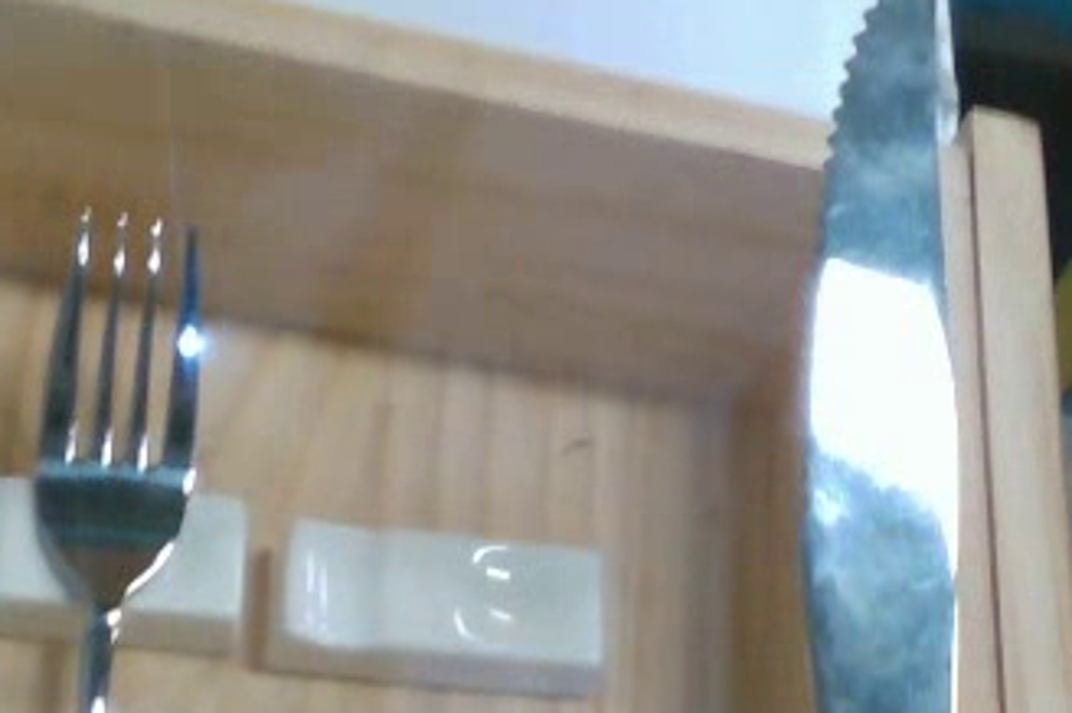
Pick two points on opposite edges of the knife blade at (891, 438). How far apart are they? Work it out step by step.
True size ≈ 1.3 cm
Edge pixels: (808, 438), (955, 438)
Size in the image = 955 - 808 = 147 px
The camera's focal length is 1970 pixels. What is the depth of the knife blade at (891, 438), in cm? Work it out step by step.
Depth = focal length × true size / size in the image = 1970 × 1.3 / 147 = 17.4 cm
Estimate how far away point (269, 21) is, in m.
0.418
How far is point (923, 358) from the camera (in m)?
0.183
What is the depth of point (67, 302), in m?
0.437
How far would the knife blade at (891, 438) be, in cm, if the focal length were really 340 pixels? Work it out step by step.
Depth = focal length × true size / size in the image = 340 × 1.3 / 147 = 3.0 cm
